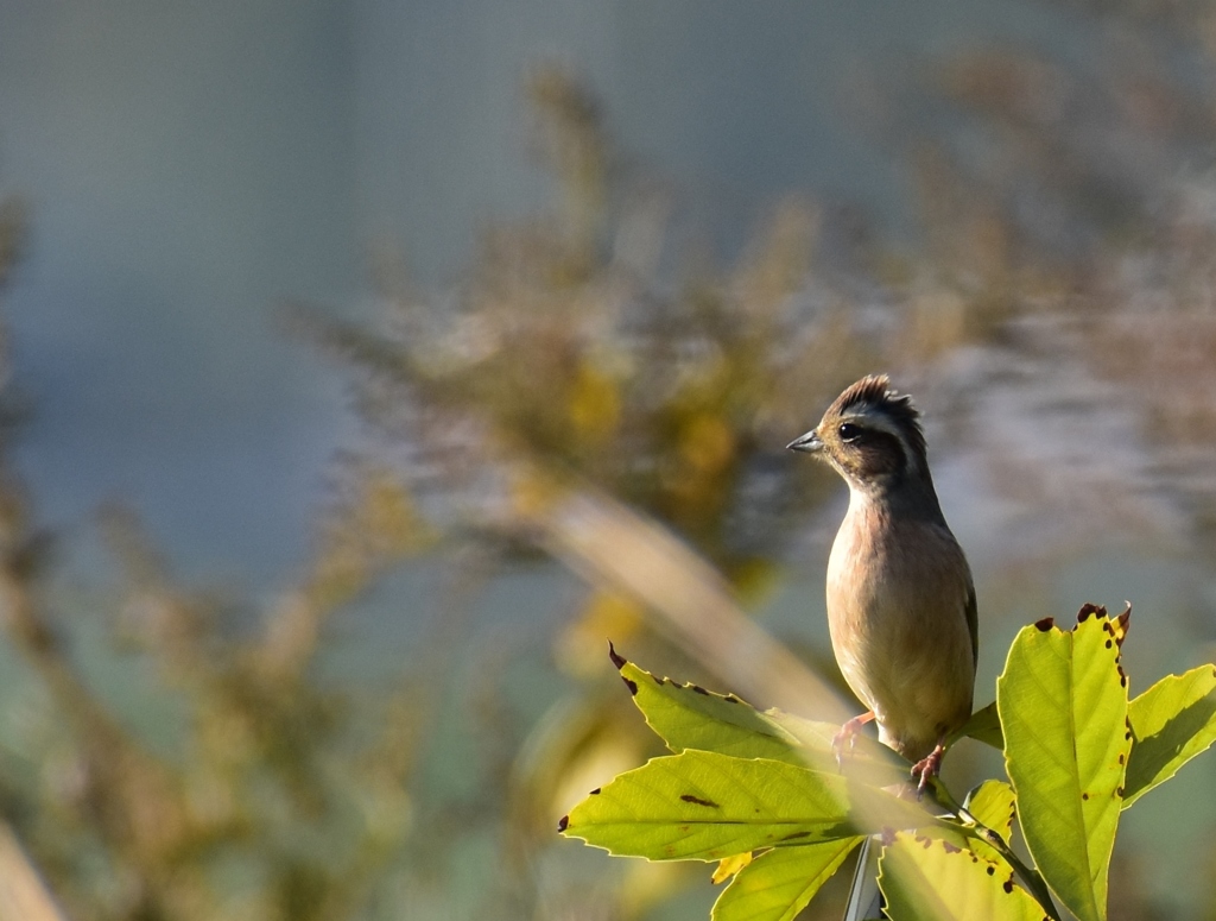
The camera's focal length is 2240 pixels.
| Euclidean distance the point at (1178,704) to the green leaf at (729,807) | 121 mm |
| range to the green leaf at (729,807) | 566 mm |
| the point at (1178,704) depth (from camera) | 581 mm |
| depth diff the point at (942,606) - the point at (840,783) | 261 mm |
